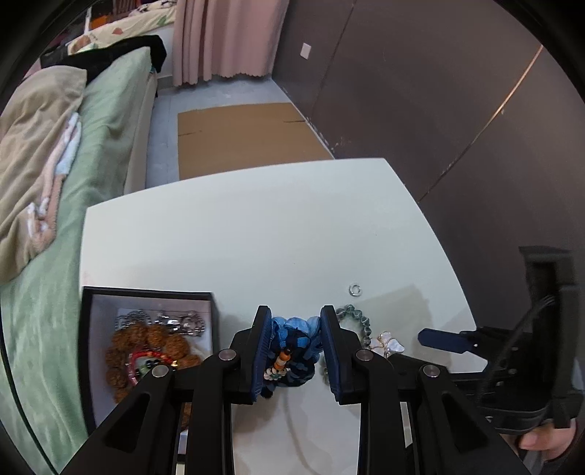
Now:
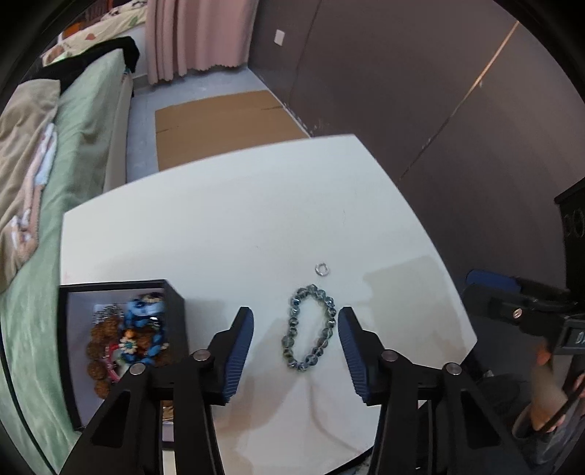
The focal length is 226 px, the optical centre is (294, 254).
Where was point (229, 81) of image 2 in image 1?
[253, 90]
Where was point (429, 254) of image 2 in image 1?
[450, 279]
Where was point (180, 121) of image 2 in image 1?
[203, 126]
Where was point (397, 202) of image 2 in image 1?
[423, 227]
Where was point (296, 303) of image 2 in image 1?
hidden
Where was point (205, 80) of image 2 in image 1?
[229, 87]
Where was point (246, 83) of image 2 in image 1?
[270, 94]
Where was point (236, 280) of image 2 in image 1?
[271, 295]
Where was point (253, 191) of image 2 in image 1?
[290, 206]
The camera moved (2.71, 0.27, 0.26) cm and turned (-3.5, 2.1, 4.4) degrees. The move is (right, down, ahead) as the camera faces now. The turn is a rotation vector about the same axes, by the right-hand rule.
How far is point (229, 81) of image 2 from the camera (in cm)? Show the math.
Same point in image 1: (253, 90)
Lens distortion: too large to triangulate
Estimated depth ≈ 109.7 cm
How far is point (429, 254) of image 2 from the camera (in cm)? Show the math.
Same point in image 1: (450, 279)
Lens distortion: too large to triangulate
Estimated depth ≈ 25.5 cm
